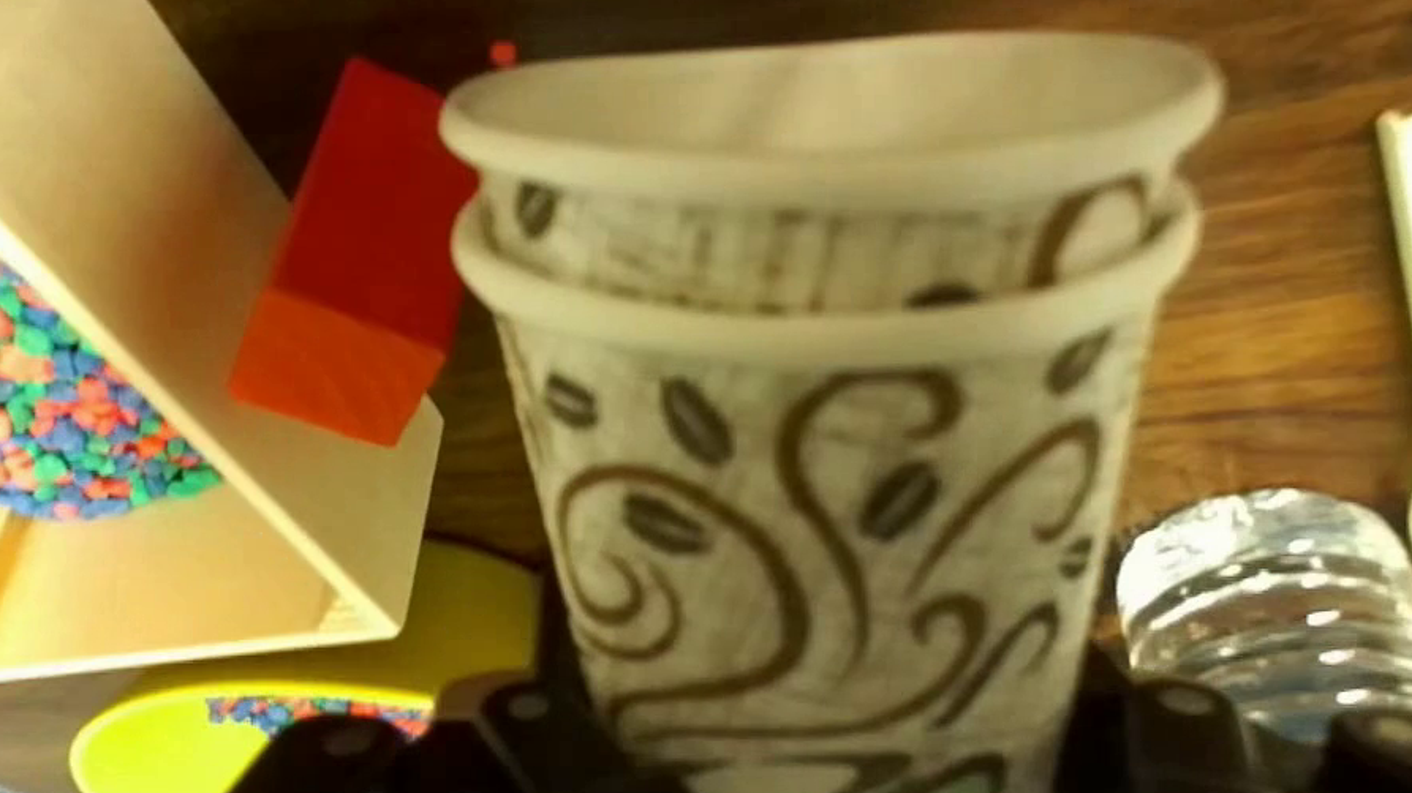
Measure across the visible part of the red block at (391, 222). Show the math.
True span ≈ 6.1 cm
Edge pixels: (314, 424), (439, 98)
Span in pixels = √((439 - 314)² + (424 - 98)²) = 349 px
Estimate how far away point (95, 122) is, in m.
0.184
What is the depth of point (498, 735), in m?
0.118
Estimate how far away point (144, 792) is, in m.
0.348
